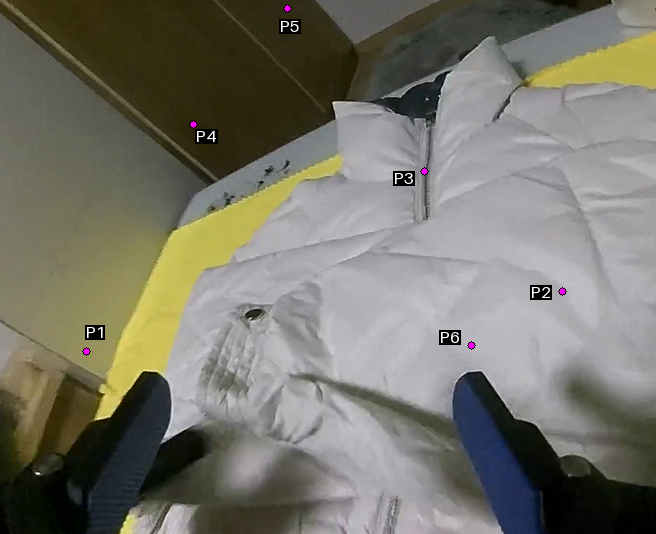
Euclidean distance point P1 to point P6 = 66.5 centimetres
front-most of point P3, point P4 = Point P3
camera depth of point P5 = 134.7 centimetres
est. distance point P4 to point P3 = 72.6 centimetres
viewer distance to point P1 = 65.7 centimetres
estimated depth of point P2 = 19.2 centimetres
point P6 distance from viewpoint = 21.4 centimetres
